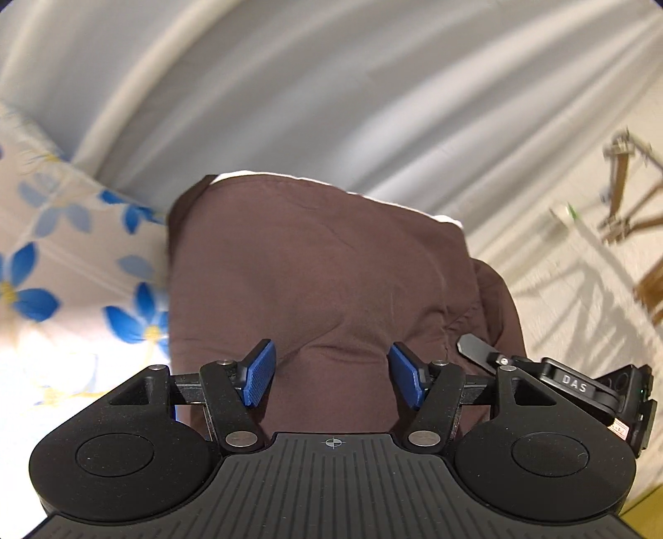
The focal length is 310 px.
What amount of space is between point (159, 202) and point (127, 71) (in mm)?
234

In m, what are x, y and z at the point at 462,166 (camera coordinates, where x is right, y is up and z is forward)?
(0.275, 0.233, 0.602)

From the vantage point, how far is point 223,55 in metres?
0.308

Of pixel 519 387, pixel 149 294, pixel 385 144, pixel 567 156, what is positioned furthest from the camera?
pixel 567 156

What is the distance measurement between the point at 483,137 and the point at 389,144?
0.751 feet

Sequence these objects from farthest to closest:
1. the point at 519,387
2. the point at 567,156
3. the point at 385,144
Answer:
the point at 567,156
the point at 385,144
the point at 519,387

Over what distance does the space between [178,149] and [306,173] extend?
0.721 feet

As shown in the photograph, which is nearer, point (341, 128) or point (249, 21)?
point (249, 21)

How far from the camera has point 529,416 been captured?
60mm

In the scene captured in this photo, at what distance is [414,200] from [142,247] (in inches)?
20.80

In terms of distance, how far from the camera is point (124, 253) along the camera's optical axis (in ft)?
0.891

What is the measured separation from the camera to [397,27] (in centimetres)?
34.4

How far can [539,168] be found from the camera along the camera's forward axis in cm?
67.4

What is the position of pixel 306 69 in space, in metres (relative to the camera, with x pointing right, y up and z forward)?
(-0.041, 0.286, 0.367)

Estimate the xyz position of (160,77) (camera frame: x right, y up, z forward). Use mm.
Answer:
(-225, 252, 291)

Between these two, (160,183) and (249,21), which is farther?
(160,183)

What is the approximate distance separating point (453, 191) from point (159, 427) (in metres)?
0.702

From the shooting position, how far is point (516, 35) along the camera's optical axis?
383 mm

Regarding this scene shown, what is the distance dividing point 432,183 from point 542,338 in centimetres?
45.7

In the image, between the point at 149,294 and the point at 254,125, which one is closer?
the point at 149,294

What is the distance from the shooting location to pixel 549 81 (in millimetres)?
475

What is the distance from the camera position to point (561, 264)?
2.131 ft

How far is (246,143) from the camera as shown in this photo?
17.05 inches
